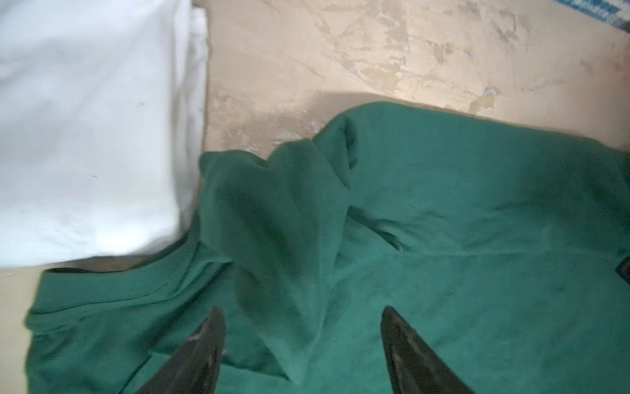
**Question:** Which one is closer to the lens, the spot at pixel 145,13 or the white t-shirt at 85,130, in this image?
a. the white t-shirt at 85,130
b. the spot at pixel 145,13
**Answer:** a.

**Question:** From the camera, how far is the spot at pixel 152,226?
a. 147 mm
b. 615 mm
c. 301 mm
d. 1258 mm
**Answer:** a.

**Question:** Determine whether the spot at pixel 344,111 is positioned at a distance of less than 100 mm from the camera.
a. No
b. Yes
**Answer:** a.

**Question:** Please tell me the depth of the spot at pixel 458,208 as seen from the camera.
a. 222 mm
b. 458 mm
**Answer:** a.

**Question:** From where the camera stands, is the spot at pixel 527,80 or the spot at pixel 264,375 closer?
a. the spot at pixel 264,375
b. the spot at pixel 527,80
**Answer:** a.

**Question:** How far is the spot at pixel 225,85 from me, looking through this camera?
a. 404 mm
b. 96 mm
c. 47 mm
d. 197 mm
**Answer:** d.

